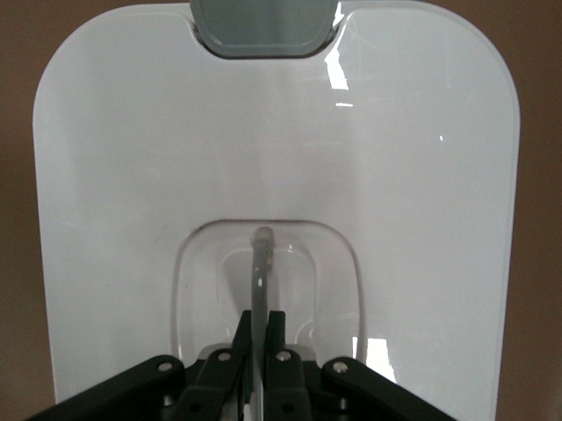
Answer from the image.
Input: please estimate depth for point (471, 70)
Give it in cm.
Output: 14.1
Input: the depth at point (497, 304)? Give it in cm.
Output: 15.9
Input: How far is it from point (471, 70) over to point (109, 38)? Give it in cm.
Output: 15.7
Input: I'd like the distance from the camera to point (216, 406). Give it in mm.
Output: 86
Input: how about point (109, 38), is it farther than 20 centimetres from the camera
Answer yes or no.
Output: no
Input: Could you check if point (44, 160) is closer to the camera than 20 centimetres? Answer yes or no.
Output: yes
